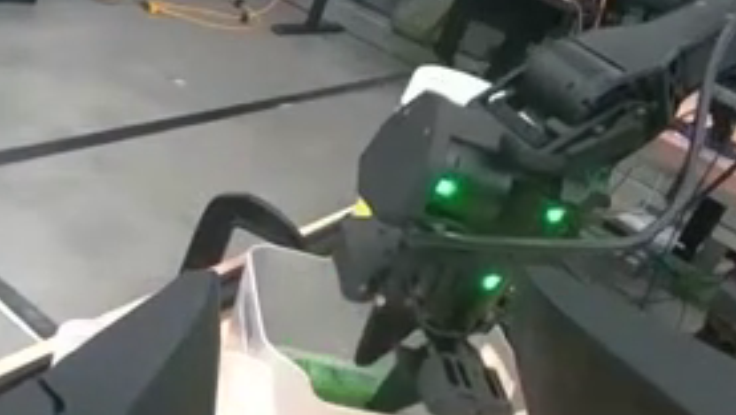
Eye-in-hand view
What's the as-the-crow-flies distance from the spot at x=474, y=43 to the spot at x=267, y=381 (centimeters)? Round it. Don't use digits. Four hundred thirty centimetres.
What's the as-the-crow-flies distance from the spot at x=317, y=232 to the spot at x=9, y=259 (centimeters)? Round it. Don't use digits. One hundred fifty-four centimetres.
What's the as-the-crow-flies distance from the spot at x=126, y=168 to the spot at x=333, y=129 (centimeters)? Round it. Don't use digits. One hundred thirty-one centimetres.
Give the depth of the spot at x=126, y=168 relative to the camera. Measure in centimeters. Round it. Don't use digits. Two hundred eighty-one centimetres.
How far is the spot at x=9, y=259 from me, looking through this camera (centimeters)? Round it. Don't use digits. Two hundred ten centimetres.
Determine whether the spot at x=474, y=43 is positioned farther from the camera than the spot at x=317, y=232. Yes.
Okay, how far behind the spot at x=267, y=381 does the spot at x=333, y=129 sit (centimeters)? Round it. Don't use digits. Three hundred forty-one centimetres.
